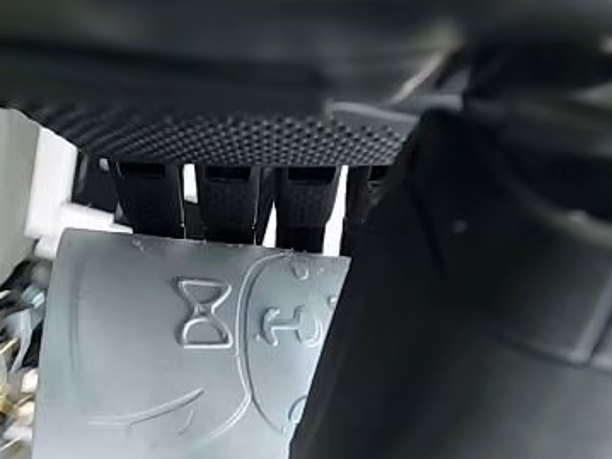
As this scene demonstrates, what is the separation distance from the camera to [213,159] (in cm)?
8.8

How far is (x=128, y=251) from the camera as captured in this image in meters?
0.101

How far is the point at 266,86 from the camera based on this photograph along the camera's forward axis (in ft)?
0.175

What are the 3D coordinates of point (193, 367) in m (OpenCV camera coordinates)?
(-0.022, 0.027, 0.094)

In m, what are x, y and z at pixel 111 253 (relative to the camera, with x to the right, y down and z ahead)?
(-0.039, 0.005, 0.100)

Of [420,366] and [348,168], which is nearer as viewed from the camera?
[420,366]

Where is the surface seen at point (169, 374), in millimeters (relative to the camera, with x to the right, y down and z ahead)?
(-26, 28, 92)

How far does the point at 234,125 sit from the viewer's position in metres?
0.077

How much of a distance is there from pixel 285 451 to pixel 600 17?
0.079m

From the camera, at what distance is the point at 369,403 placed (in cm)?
4.9

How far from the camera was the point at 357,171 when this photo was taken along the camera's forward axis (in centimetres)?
12.0

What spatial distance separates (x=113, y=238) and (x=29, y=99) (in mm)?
46

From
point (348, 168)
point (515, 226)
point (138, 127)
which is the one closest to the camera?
point (515, 226)

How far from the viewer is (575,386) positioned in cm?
4.3

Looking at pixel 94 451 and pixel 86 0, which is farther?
pixel 94 451

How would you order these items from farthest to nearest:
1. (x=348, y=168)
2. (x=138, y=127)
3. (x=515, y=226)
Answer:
(x=348, y=168) > (x=138, y=127) > (x=515, y=226)

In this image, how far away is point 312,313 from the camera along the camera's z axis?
0.106 metres

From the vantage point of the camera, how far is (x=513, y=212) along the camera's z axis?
0.145 ft

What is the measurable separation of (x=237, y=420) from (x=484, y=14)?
7.5cm

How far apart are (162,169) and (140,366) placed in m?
0.043

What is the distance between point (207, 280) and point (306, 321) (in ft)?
0.073

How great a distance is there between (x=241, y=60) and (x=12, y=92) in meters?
0.027

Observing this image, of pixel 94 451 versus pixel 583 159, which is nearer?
pixel 583 159
